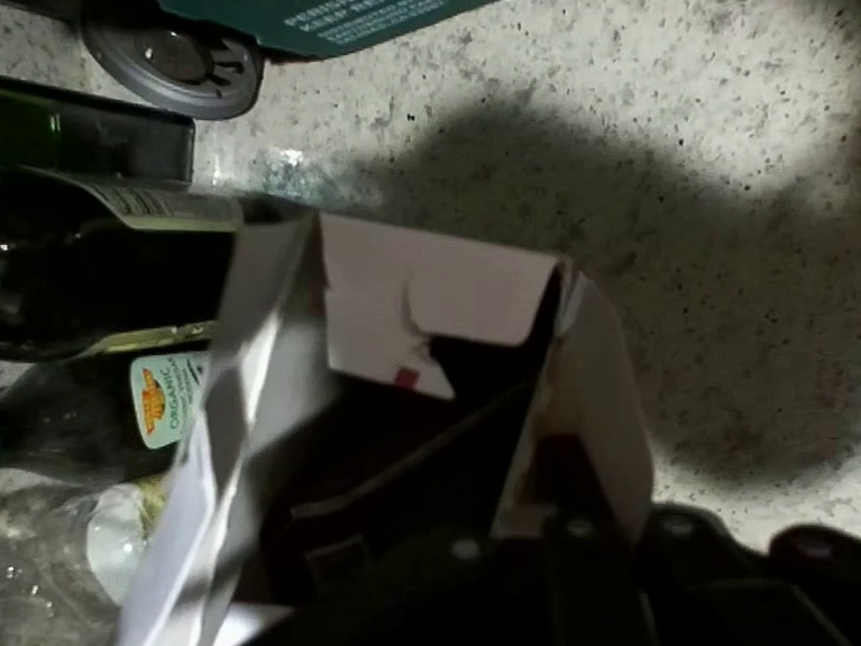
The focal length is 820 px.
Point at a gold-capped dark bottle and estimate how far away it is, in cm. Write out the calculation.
Pixel: (39, 265)
Edges: (7, 359), (23, 170)
Span in the image = √((23 - 7)² + (359 - 170)²) = 190 px
Real span ≈ 8.0 cm
Depth = focal length · real span / span in the image = 820 · 8.0 / 190 = 34.5 cm
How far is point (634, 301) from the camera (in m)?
0.409
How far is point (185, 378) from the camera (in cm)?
44.0
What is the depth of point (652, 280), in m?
0.403
